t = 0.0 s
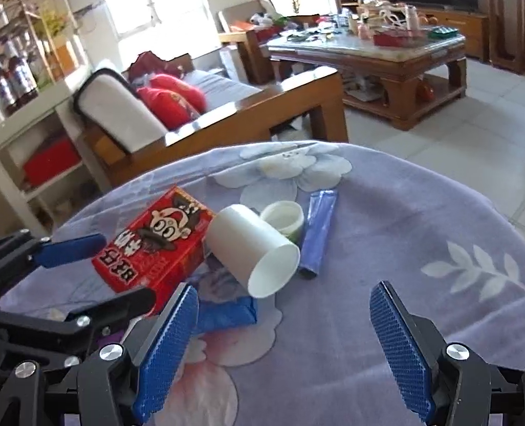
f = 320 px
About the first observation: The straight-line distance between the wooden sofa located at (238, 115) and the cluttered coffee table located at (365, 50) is 105.8 centimetres.
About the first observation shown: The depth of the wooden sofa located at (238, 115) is 94.0 centimetres.
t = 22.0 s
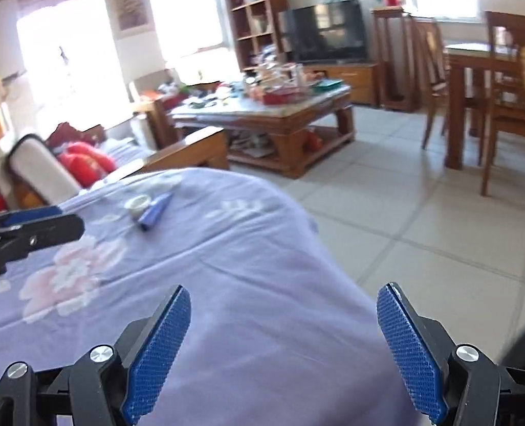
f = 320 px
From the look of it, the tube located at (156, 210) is 39.5 centimetres from the camera.
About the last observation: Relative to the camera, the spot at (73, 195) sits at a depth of 102.0 centimetres.
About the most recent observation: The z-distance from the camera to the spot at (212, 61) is 393.5 centimetres.
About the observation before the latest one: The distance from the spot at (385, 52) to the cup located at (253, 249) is 166.7 centimetres.
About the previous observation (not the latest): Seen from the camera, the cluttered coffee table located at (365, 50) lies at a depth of 152.8 centimetres.
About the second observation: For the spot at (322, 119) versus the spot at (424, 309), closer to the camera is the spot at (424, 309).
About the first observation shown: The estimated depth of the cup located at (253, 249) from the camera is 18.1 centimetres.
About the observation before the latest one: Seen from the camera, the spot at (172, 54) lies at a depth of 295.3 centimetres.
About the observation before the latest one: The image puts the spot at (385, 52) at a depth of 144.0 centimetres.
